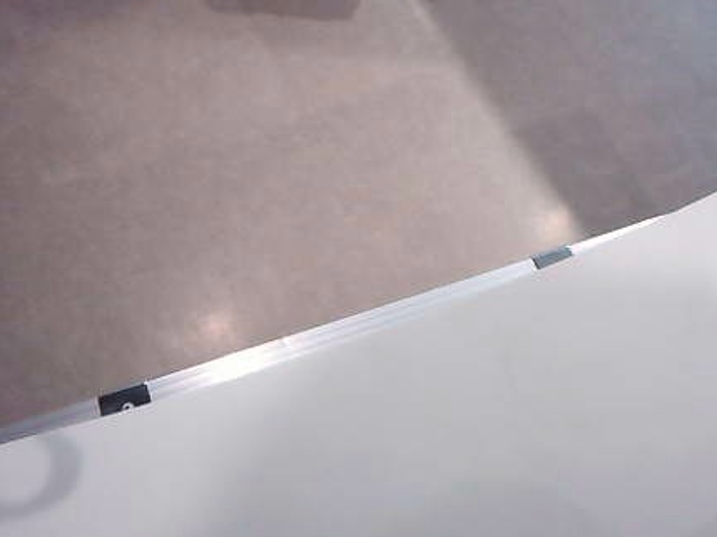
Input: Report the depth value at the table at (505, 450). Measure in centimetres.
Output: 30.3 centimetres
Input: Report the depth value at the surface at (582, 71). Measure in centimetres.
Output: 135.8 centimetres
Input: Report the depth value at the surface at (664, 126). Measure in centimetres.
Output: 130.8 centimetres
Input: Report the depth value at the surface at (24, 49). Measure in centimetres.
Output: 128.6 centimetres
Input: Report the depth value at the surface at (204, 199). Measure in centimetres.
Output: 116.2 centimetres
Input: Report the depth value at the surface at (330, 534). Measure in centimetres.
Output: 28.1 centimetres
